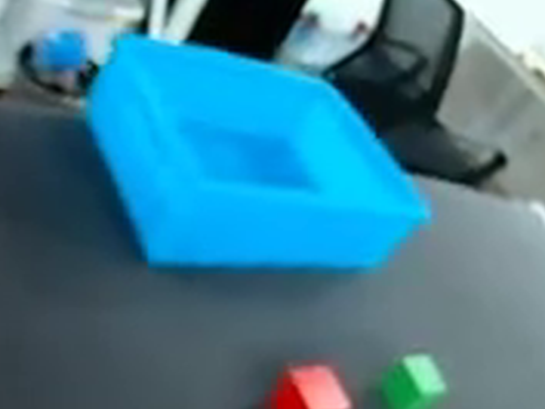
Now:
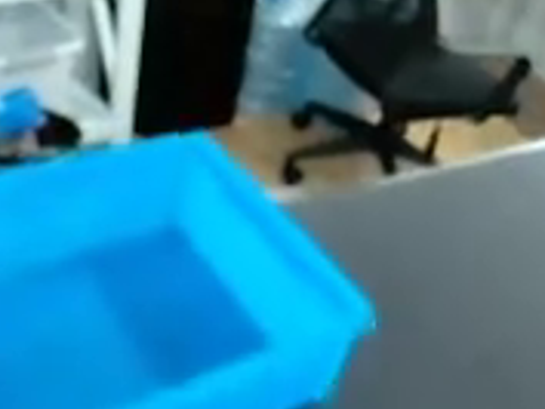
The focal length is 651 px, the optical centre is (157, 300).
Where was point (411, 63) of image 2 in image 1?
[405, 126]
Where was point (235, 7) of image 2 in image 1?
[267, 33]
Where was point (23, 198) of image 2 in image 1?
[221, 76]
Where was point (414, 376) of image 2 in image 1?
[420, 285]
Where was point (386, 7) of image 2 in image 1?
[399, 76]
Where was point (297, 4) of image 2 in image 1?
[320, 49]
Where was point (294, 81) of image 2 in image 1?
hidden
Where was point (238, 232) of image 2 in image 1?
[339, 153]
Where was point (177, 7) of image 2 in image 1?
[225, 14]
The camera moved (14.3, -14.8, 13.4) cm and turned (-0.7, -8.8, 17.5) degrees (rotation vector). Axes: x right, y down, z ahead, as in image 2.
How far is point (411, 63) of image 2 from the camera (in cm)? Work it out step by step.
In image 1: (405, 126)
Lens distortion: too large to triangulate
Depth by eye ≈ 139.3 cm
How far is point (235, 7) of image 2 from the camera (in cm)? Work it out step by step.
In image 1: (267, 33)
Lens distortion: too large to triangulate
Depth by eye ≈ 161.3 cm
